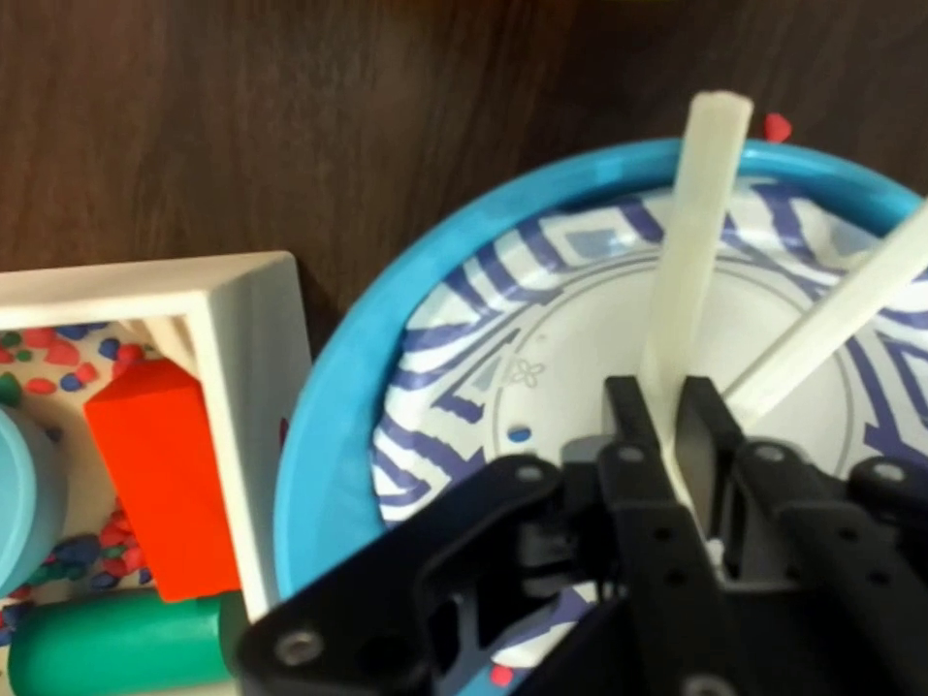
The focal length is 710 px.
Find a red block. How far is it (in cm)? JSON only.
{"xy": [146, 410], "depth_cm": 17.1}
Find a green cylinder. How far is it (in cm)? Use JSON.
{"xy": [120, 643], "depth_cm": 20.0}
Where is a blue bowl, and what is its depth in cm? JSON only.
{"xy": [327, 520], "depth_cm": 16.0}
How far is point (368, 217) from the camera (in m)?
0.198
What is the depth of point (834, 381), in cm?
18.2
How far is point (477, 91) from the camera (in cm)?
19.1
